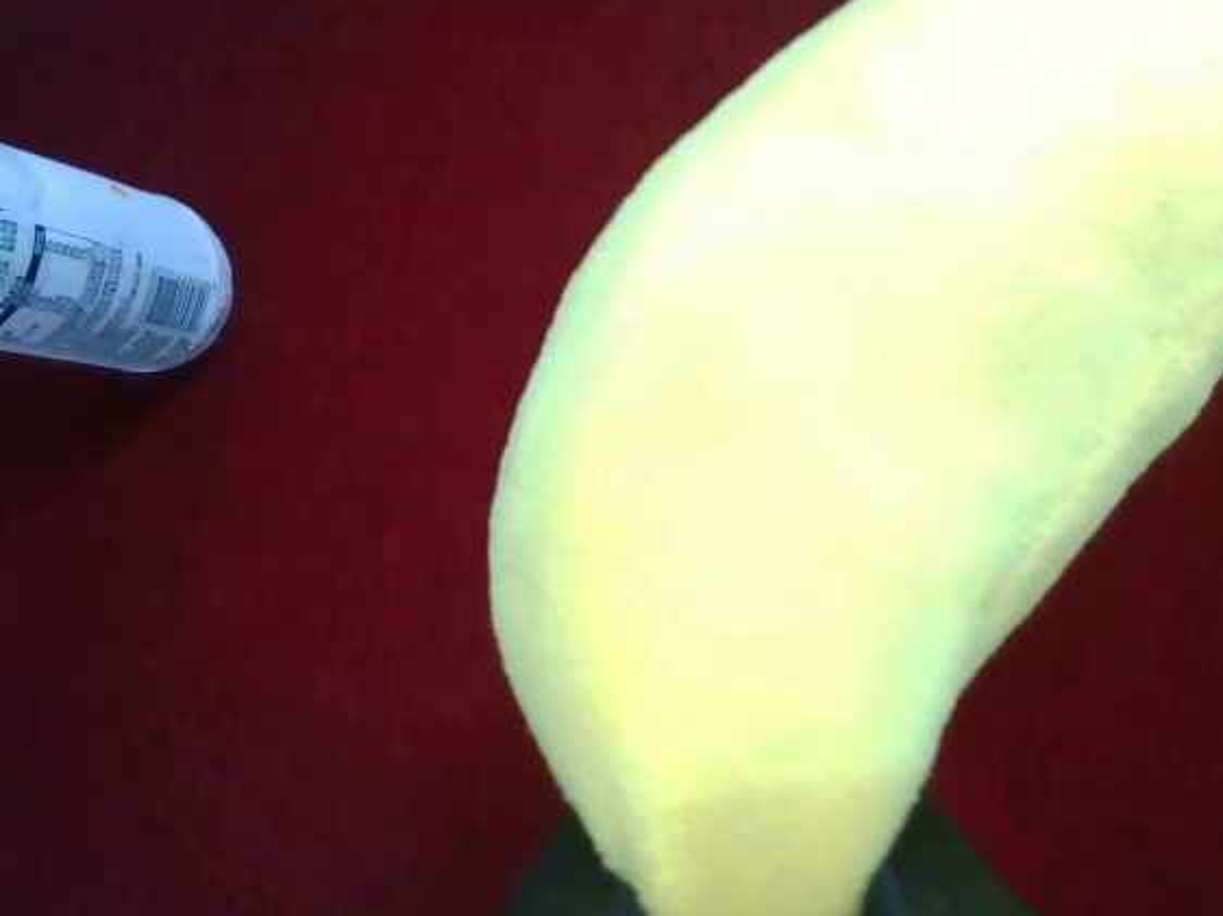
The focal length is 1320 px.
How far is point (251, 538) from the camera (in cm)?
37.3
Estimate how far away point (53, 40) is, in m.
0.384
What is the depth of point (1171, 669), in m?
0.320
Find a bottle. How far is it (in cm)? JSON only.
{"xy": [109, 262], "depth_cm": 32.2}
